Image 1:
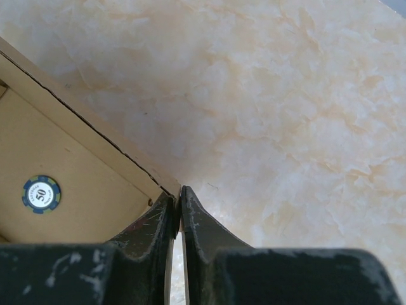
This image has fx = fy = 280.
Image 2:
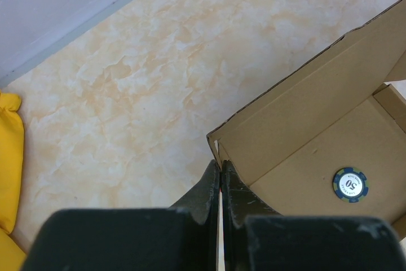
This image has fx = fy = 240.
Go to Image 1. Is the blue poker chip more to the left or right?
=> left
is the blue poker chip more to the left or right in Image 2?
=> right
